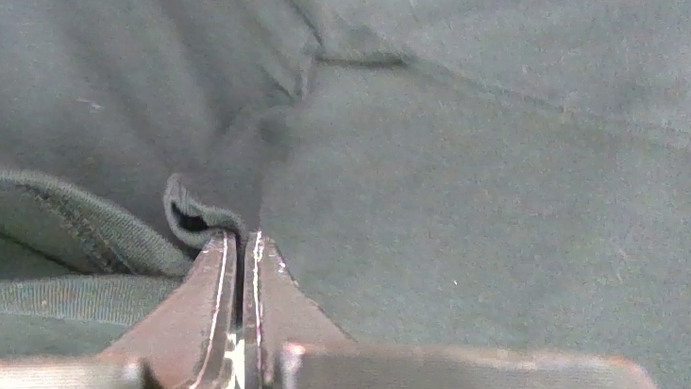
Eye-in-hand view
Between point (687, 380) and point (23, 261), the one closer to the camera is point (23, 261).
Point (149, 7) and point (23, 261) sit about 3.8 in from each other.
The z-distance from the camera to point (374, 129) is 8.5 in.
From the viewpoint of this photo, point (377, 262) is 8.7 in away.
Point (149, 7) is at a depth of 7.9 in.
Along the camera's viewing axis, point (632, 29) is 8.4 in out.
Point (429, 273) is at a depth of 8.7 in.
